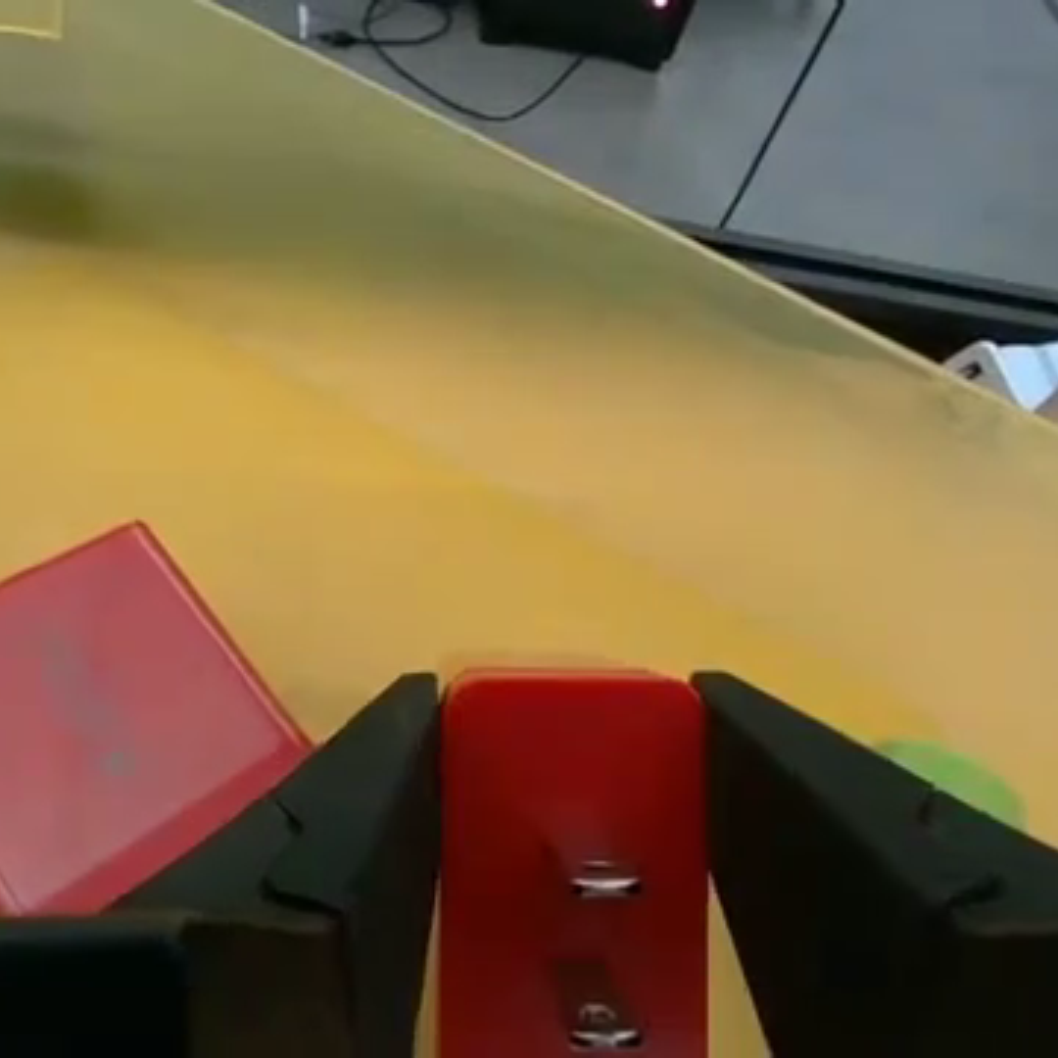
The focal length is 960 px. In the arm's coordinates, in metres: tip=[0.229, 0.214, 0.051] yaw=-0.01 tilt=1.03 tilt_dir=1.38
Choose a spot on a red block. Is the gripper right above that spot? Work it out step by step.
Red block: at (574, 856)
Spot straight below the gripper: (560, 704)
Gap right in the picture ≈ -0.002 m
Gap up in the picture ≈ -0.019 m
Picture right, in the arm's axes = (cos(yaw), sin(yaw)) = (cos(-0.01), sin(-0.01)) = (1.000, -0.010)
Picture up, in the arm's axes = (-sin(yaw), cos(yaw)) = (0.010, 1.000)
Move = gap right × picture right + gap up × picture up = -0.002 × (1.000, -0.010) + (-0.019) × (0.010, 1.000) = (-0.002, -0.019) m
Target = tip + move = (0.229, 0.214) + (-0.002, -0.019) = (0.227, 0.195) m
Length of the move = √((-0.002)² + (-0.019)²) = 0.019 m
Lined up (within 0.02 m)? 0.019 < 0.02, so yes
